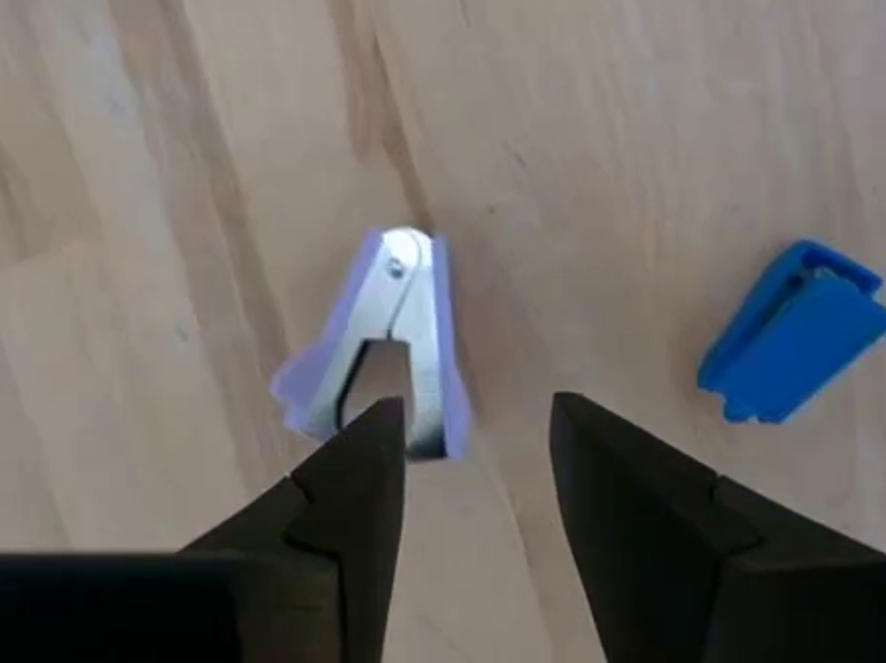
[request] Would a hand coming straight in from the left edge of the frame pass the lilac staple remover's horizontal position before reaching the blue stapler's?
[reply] Yes
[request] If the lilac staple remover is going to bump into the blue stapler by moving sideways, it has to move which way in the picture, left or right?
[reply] Right
